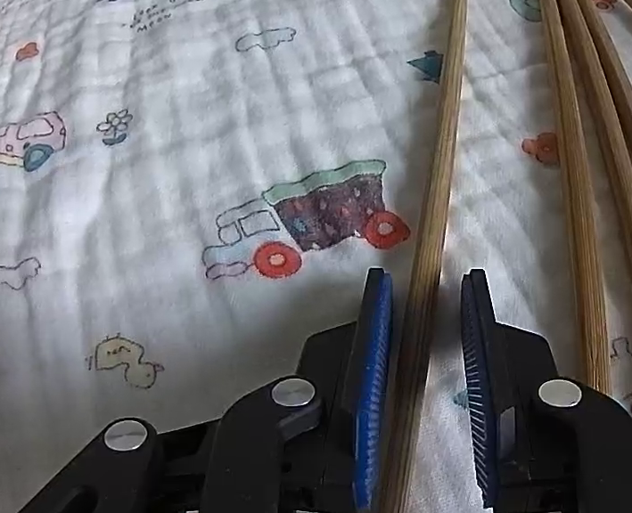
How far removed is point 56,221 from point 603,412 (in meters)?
0.150

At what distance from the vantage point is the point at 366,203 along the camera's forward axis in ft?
0.475

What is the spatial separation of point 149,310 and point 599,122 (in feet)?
0.452

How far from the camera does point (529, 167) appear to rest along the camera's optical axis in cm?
14.3

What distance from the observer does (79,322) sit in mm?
138

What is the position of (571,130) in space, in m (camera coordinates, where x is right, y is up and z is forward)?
(0.073, 0.035, 0.141)

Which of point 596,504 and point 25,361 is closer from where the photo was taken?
point 596,504

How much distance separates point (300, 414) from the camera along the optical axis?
0.077 metres

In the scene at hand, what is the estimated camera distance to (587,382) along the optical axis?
0.111 m

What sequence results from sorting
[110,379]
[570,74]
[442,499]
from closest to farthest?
[442,499] < [110,379] < [570,74]

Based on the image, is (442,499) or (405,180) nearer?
(442,499)

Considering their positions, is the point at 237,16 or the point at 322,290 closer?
the point at 322,290

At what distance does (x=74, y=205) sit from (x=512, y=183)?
0.423 ft

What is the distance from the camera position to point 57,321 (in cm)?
13.9

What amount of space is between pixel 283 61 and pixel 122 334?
0.332ft

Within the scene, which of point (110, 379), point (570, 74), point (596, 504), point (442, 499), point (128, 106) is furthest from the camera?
point (128, 106)

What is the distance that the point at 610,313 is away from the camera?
4.74 inches

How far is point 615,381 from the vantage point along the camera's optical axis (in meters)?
0.112

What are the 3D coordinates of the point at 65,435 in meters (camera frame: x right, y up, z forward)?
(-0.064, -0.047, 0.124)

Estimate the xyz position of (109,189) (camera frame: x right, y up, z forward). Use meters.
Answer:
(-0.063, 0.018, 0.158)

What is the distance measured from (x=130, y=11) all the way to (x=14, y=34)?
0.063m

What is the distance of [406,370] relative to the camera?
0.121 meters

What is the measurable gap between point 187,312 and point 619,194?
0.118m
